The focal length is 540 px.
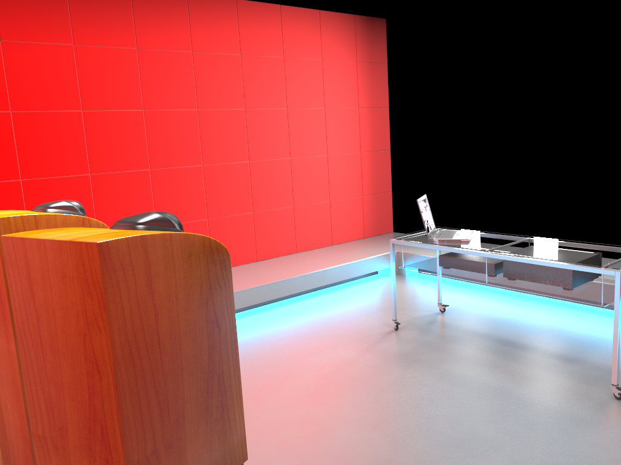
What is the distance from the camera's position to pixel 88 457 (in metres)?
0.70

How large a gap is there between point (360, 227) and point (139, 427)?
5632 millimetres

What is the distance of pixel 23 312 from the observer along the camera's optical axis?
2.38 ft

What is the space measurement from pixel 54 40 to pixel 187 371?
4.10m

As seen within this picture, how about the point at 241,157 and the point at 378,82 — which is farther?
the point at 378,82

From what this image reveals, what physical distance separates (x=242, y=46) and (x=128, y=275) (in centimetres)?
478

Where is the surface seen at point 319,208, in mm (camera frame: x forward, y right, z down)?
(5837, 102, -260)

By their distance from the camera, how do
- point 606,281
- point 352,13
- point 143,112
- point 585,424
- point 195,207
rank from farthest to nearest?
point 352,13
point 195,207
point 143,112
point 606,281
point 585,424

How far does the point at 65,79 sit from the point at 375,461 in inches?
140

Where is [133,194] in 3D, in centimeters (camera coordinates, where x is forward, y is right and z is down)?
(455, -150, -33)

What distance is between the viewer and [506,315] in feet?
13.5

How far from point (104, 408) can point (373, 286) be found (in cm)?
457

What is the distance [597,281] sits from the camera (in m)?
3.19

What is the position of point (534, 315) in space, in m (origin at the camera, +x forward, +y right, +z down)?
(4.08, 1.70, 0.63)

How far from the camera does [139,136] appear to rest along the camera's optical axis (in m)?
4.53

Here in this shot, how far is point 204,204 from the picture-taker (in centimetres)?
497

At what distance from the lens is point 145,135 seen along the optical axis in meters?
4.56

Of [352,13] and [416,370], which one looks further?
[352,13]

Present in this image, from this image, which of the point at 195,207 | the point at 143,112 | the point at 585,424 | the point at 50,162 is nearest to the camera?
the point at 585,424

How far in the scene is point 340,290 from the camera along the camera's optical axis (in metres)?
5.09

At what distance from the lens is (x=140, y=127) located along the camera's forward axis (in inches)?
179

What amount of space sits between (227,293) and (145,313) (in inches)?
6.2

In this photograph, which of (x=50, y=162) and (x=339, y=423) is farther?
(x=50, y=162)
